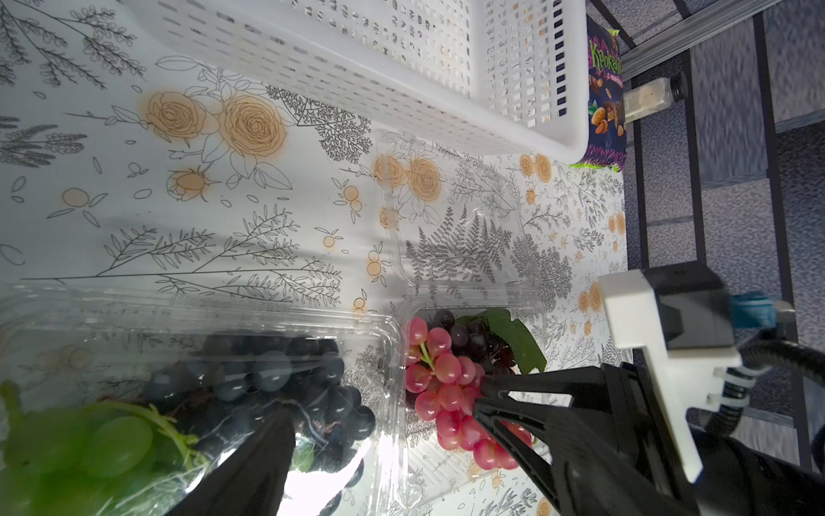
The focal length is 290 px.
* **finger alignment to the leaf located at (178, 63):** left by 15cm, then up by 11cm
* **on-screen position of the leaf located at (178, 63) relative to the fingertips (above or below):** above
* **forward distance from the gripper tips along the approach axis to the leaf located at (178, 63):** 15cm
